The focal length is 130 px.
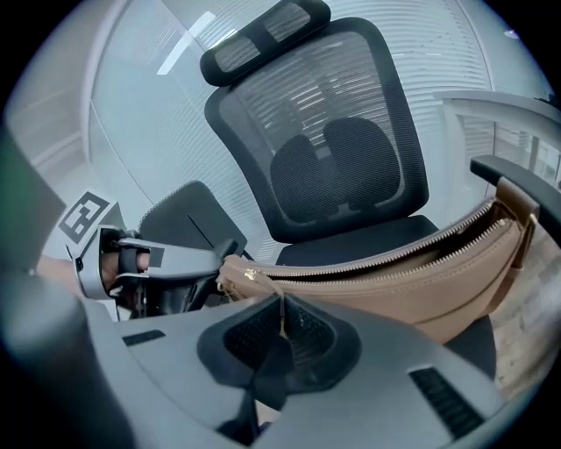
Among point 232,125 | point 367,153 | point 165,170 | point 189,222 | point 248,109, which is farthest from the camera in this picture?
point 165,170

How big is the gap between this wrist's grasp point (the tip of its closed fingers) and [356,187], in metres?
0.302

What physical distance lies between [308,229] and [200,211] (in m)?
0.377

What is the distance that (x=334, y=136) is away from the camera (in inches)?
9.81

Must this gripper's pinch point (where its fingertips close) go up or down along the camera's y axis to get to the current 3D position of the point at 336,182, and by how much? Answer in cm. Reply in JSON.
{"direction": "up", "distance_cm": 15.9}

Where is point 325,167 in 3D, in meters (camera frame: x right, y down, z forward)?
(0.105, -0.140, 0.288)

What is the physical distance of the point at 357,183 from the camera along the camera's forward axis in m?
0.284

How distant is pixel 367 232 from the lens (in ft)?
1.108

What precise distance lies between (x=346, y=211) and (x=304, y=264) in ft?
0.621

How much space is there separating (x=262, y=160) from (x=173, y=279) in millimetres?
330

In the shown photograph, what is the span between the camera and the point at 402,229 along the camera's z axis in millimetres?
278

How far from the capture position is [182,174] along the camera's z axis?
2.067ft

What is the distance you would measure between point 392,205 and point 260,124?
405 mm

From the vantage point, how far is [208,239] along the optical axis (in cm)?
44.6

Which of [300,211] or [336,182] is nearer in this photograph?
[336,182]

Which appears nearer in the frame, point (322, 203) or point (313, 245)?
point (322, 203)

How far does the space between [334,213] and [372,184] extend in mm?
124

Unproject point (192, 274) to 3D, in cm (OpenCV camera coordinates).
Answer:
(-8.3, 4.5, 10.6)

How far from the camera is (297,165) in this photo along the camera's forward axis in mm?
306

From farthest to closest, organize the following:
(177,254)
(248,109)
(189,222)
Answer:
1. (189,222)
2. (248,109)
3. (177,254)

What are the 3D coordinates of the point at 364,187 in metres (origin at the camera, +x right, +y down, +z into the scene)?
(0.201, -0.095, 0.283)

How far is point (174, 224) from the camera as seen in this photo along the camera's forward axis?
1.088 feet

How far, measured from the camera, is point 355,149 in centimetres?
24.6

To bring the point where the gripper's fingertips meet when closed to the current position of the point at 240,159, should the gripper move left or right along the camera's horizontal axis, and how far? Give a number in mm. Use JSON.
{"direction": "left", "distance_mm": 109}

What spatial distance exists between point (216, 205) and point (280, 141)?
14.12 inches

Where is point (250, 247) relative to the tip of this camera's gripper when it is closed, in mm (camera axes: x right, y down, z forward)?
(-221, 105, 841)
